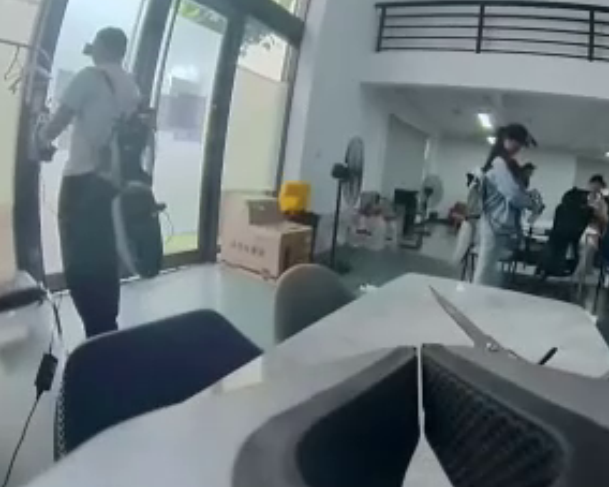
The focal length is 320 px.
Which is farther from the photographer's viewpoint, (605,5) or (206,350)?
(605,5)

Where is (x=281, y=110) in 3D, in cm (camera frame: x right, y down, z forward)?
(-30.3, -145.8, 349.1)

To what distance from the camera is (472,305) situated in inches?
33.30

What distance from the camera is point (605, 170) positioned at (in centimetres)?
467.5

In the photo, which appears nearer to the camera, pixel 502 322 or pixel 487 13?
pixel 502 322

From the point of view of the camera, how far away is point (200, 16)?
243.0cm

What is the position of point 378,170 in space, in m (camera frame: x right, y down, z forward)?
(1.150, -1.156, 4.987)

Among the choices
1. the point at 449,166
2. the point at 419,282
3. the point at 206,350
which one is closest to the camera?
the point at 206,350

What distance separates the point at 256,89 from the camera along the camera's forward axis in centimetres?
314.8

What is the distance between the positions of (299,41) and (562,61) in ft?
10.141

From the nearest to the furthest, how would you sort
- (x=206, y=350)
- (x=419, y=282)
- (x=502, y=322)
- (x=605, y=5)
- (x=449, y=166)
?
(x=206, y=350)
(x=502, y=322)
(x=419, y=282)
(x=605, y=5)
(x=449, y=166)

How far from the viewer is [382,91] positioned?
4.422 metres

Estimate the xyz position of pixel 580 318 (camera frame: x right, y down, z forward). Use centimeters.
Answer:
(75.5, 25.6, 70.8)

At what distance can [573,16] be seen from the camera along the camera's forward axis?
2.281 meters

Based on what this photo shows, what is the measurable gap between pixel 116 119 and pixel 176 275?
1.726 meters

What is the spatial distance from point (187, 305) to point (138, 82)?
5.437 ft

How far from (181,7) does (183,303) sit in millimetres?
2279

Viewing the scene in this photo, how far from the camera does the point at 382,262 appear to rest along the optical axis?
3785mm

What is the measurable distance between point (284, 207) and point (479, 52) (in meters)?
2.939

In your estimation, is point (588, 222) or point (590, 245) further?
point (590, 245)

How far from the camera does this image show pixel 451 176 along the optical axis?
20.298ft

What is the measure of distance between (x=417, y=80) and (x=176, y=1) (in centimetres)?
278.9

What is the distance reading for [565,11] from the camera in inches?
91.54
